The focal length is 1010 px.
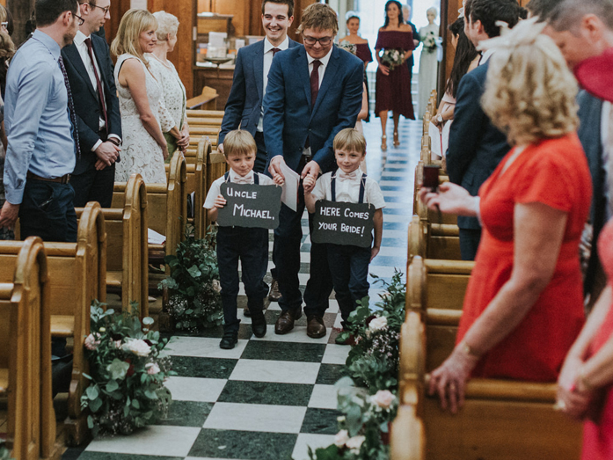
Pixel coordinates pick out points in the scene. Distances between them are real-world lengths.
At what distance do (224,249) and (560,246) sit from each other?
9.89ft

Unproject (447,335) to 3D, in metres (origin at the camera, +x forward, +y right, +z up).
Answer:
(2.94, 0.40, -0.30)

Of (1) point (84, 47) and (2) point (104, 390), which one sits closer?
(2) point (104, 390)

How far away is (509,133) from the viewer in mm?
2377

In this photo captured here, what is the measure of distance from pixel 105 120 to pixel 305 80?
107cm

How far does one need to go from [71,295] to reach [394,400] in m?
1.47

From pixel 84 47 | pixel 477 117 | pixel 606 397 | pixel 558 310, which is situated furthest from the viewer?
pixel 84 47

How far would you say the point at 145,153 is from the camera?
5.86 meters

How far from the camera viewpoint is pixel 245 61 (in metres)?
5.49

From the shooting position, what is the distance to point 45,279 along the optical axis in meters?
3.43

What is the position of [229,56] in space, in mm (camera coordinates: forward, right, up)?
(14131, -1094, 2450)

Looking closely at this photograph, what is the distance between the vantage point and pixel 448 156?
3732mm

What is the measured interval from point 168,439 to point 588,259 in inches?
77.9

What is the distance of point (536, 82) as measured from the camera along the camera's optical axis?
2.29 m

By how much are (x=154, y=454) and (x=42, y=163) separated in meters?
1.34

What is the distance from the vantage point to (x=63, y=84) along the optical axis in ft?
14.2

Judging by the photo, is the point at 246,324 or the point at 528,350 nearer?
the point at 528,350

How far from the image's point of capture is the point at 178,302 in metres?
5.49

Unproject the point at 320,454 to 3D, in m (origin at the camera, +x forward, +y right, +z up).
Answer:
(3.17, 0.04, -0.70)

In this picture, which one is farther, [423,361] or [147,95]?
[147,95]

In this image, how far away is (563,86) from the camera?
2.30 m

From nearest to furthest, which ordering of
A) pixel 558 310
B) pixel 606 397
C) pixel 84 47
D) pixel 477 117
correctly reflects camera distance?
pixel 606 397 < pixel 558 310 < pixel 477 117 < pixel 84 47

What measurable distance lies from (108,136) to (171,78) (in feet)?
3.73
